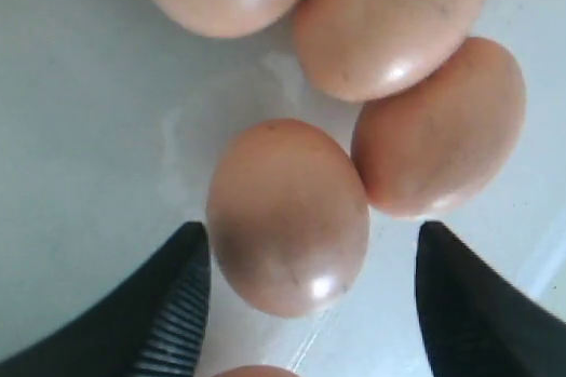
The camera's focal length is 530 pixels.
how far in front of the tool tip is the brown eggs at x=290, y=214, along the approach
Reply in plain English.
The remaining forward travel before the fingers are even with the brown eggs at x=290, y=214 is 6 millimetres.
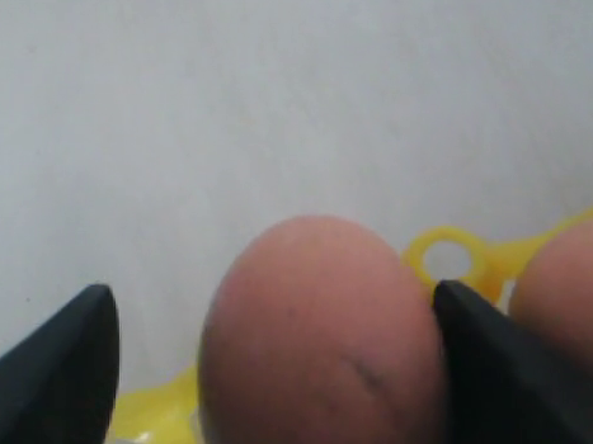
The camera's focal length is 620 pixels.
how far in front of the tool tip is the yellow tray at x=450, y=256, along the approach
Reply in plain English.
The remaining forward travel before the fingers are even with the yellow tray at x=450, y=256 is 52 millimetres.
